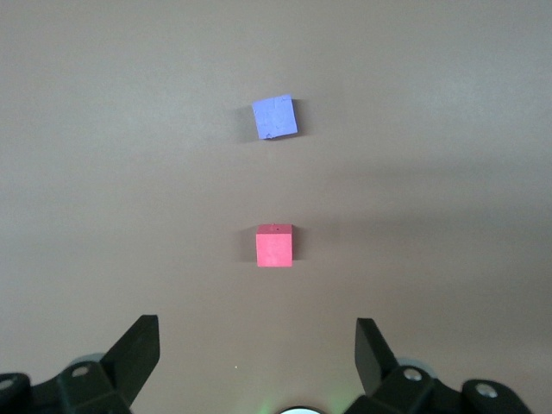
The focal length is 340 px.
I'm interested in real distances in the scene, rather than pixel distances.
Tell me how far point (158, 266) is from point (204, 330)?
16.0 cm

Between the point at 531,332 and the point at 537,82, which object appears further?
the point at 531,332

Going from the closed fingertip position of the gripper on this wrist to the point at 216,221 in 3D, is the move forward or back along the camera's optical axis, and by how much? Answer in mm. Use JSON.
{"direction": "forward", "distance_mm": 456}

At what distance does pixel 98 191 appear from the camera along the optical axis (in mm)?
617

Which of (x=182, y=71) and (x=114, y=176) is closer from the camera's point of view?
(x=182, y=71)

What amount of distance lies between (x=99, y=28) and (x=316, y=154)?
1.398 ft

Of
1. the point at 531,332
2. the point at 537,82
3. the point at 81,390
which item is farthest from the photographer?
the point at 531,332

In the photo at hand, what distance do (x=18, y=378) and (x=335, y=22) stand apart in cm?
59.6

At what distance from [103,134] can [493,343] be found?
836mm

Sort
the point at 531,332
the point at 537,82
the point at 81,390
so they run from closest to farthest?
the point at 81,390
the point at 537,82
the point at 531,332

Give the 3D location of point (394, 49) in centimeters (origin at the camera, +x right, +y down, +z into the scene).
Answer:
(19.2, -26.6, 54.9)

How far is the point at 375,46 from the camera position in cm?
54.9

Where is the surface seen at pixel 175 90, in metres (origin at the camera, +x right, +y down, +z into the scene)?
(-0.178, -0.208, 0.575)

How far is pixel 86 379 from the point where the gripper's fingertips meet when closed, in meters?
0.080

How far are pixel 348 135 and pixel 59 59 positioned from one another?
0.515 metres

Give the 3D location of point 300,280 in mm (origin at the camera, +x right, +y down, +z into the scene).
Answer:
(42, 133, 638)

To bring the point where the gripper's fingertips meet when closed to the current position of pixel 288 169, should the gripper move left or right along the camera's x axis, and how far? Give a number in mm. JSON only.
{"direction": "right", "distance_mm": 28}

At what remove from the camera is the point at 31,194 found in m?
0.623

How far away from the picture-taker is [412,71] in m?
0.554

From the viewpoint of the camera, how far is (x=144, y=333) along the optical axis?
13.4 cm

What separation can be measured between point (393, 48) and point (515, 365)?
0.646 meters

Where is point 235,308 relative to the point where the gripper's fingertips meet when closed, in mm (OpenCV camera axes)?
(-75, 129, 491)

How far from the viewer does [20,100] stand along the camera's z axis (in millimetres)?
588

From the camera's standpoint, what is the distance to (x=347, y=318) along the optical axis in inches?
25.59

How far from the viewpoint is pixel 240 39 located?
0.554 metres

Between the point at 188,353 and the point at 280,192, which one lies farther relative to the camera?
the point at 188,353

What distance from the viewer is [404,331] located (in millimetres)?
651
